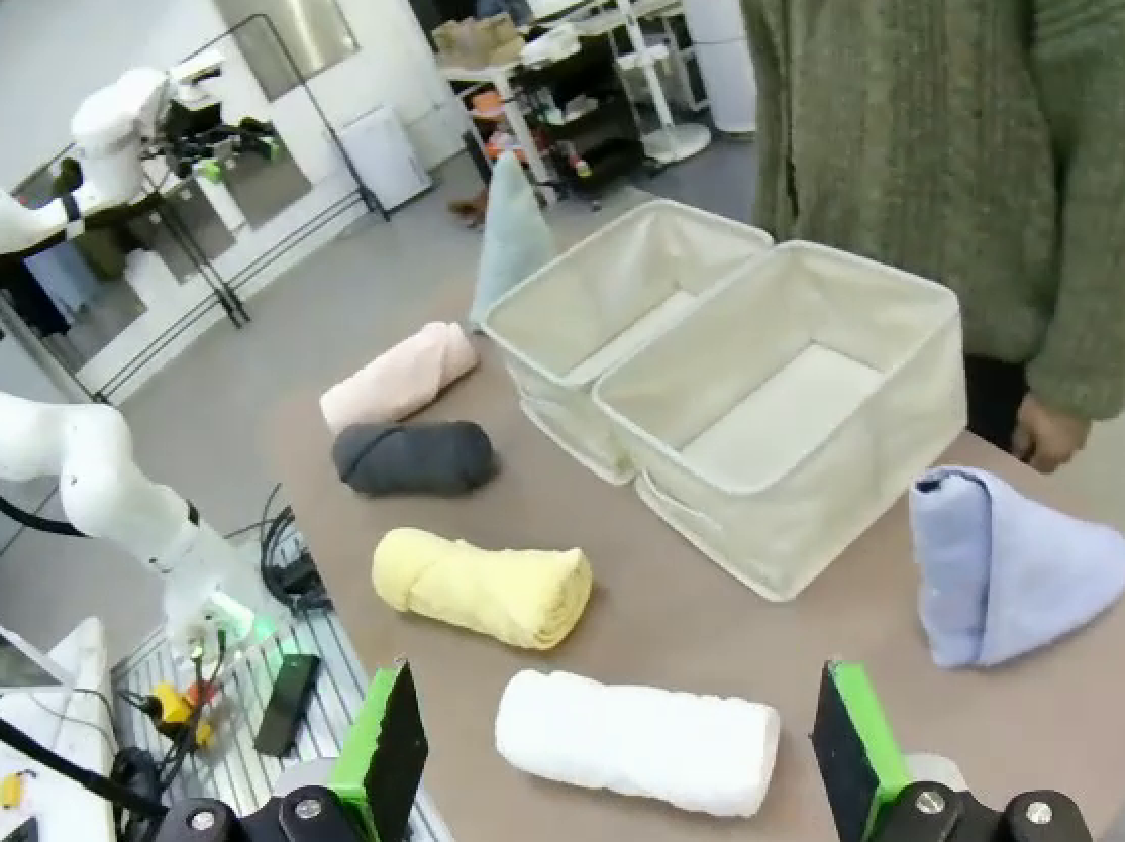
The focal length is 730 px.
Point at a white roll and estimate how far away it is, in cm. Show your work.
Position in the image: (639, 740)
Opposite edges: (626, 794), (645, 686)
Span in pixels = sqrt((645 - 626)**2 + (794 - 686)**2) = 110 px
Physical span ~ 8.0 cm
Depth = focal length * physical span / span in pixels = 730 * 8.0 / 110 = 53.1 cm
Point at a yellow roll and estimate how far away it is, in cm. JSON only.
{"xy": [485, 584], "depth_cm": 63.5}
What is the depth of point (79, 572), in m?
2.737
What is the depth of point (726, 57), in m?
2.872
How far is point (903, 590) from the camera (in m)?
0.571
